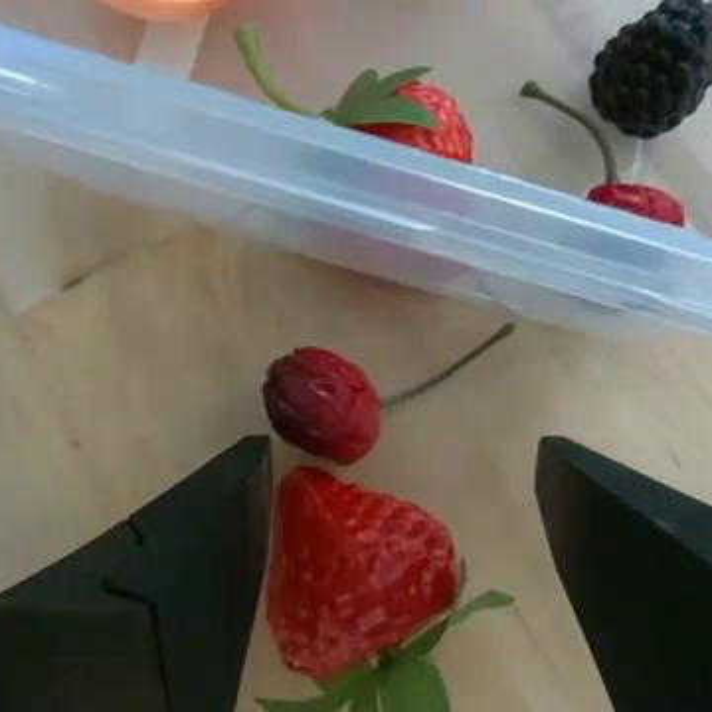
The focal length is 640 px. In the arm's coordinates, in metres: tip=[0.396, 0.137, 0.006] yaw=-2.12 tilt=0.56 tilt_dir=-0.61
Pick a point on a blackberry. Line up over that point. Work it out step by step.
Blackberry: at (659, 66)
Spot straight below the gripper: (411, 469)
Offset right in the picture ≈ 0.047 m
Offset up in the picture ≈ 0.077 m
Picture right, in the arm's axes = (cos(yaw), sin(yaw)) = (cos(-2.12), sin(-2.12)) = (-0.522, -0.853)
Picture up, in the arm's axes = (-sin(yaw), cos(yaw)) = (0.853, -0.522)
Move = offset right * picture right + offset up * picture up = 0.047 * (-0.522, -0.853) + 0.077 * (0.853, -0.522) = (0.041, -0.080) m
New position = tip + move = (0.396, 0.137) + (0.041, -0.080) = (0.437, 0.057) m
Distance to move = sqrt(0.041^2 + (-0.080)^2) = 0.090 m
Lined up to begin with (within 0.02 m)? 0.090 >= 0.02, so no
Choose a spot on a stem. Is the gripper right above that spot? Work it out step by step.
Stem: at (447, 372)
Spot straight below the gripper: (411, 469)
Offset right in the picture ≈ 0.007 m
Offset up in the picture ≈ 0.019 m
Picture right, in the arm's axes = (cos(yaw), sin(yaw)) = (cos(-2.12), sin(-2.12)) = (-0.522, -0.853)
Picture up, in the arm's axes = (-sin(yaw), cos(yaw)) = (0.853, -0.522)
Move = offset right * picture right + offset up * picture up = 0.007 * (-0.522, -0.853) + 0.019 * (0.853, -0.522) = (0.013, -0.016) m
New position = tip + move = (0.396, 0.137) + (0.013, -0.016) = (0.409, 0.121) m
Distance to move = sqrt(0.013^2 + (-0.016)^2) = 0.021 m
Lined up (within 0.02 m)? 0.021 >= 0.02, so no
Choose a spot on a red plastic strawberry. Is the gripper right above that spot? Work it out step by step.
Red plastic strawberry: at (355, 570)
Spot straight below the gripper: (411, 469)
Offset right in the picture ≈ -0.012 m
Offset up in the picture ≈ -0.017 m
Picture right, in the arm's axes = (cos(yaw), sin(yaw)) = (cos(-2.12), sin(-2.12)) = (-0.522, -0.853)
Picture up, in the arm's axes = (-sin(yaw), cos(yaw)) = (0.853, -0.522)
Move = offset right * picture right + offset up * picture up = -0.012 * (-0.522, -0.853) + (-0.017) * (0.853, -0.522) = (-0.008, 0.019) m
New position = tip + move = (0.396, 0.137) + (-0.008, 0.019) = (0.388, 0.156) m
Distance to move = sqrt((-0.008)^2 + 0.019^2) = 0.021 m
Lined up (within 0.02 m)? 0.021 >= 0.02, so no
